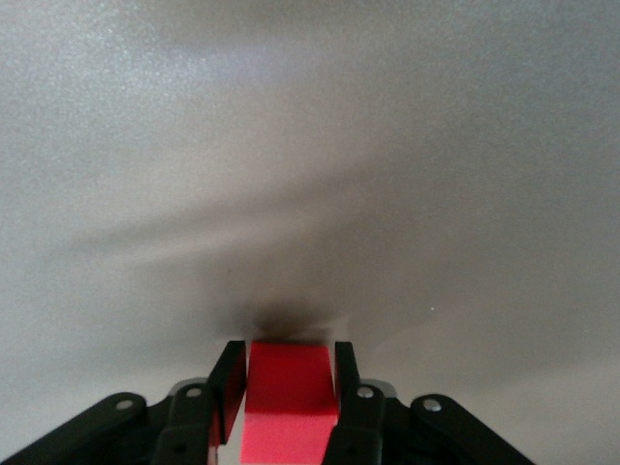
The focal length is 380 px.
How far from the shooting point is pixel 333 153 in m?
0.118

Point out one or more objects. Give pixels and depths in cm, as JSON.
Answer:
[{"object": "red cube", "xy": [292, 401], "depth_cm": 13.6}]

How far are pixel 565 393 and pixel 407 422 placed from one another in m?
0.133

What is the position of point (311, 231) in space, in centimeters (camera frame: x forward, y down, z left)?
(13.2, -0.2, 0.0)

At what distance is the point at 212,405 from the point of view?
11.2 cm

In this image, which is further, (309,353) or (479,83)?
(309,353)

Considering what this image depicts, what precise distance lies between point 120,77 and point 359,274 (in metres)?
0.101

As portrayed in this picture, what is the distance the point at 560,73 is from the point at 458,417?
103 millimetres

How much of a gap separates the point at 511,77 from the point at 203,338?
0.474 feet

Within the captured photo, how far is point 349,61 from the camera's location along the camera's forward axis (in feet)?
0.342

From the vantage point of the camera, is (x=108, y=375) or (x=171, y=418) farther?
(x=108, y=375)

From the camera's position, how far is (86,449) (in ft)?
0.301

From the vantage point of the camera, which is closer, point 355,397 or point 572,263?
point 355,397

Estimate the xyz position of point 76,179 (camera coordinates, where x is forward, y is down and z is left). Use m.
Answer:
(0.117, -0.018, 0.074)

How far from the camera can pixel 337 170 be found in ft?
0.397

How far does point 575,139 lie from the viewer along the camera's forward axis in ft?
0.393

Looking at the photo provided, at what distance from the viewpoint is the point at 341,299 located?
150mm

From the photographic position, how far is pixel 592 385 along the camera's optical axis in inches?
7.40
